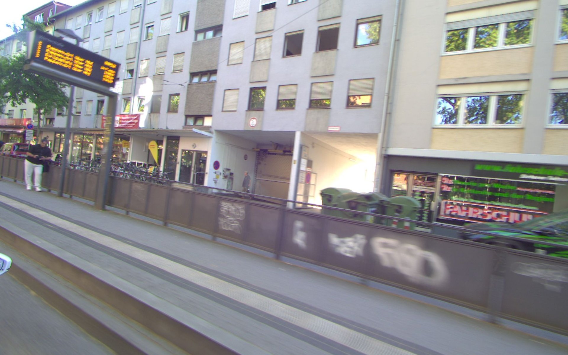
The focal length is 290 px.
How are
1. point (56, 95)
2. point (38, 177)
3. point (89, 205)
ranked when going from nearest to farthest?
point (89, 205)
point (38, 177)
point (56, 95)

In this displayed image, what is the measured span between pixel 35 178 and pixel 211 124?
1069 cm

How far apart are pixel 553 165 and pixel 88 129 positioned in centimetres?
2833

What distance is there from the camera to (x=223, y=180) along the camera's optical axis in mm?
19429

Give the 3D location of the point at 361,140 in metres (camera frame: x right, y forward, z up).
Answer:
(3.92, 14.92, 2.23)

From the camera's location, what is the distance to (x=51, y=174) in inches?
357

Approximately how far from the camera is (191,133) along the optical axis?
1749 centimetres

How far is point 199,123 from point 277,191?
899 centimetres

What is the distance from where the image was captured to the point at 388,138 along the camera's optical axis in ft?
40.7

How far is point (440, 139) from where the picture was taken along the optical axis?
1161 cm

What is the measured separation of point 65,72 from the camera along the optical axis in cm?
622

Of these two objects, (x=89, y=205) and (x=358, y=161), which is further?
(x=358, y=161)

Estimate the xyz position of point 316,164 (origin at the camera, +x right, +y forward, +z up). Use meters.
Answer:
(1.79, 16.92, 1.15)

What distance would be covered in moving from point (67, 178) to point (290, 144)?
532 inches

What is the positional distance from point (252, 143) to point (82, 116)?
17.6m

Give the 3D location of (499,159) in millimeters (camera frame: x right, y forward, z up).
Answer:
(7658, 10419, 903)

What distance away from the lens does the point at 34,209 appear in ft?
19.8

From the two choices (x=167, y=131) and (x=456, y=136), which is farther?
(x=167, y=131)

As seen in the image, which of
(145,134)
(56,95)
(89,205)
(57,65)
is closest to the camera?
(57,65)

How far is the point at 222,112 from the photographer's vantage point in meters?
18.0

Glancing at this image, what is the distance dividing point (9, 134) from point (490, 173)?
49496 millimetres

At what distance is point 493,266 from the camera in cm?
324

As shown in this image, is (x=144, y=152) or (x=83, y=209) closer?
(x=83, y=209)
